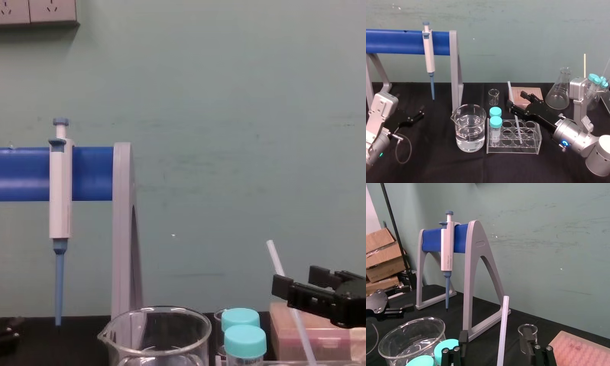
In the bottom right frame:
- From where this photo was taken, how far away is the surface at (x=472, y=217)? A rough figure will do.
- 891 mm
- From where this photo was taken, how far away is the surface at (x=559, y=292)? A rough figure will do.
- 668 mm
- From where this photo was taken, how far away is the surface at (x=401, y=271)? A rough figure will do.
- 1702 mm
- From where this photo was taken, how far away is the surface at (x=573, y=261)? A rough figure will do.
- 597 mm
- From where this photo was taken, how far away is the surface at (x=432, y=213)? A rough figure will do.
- 1163 mm
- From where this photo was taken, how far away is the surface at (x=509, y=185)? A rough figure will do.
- 683 mm
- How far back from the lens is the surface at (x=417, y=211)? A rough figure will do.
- 1293 mm
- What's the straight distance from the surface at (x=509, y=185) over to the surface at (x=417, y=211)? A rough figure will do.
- 899 mm
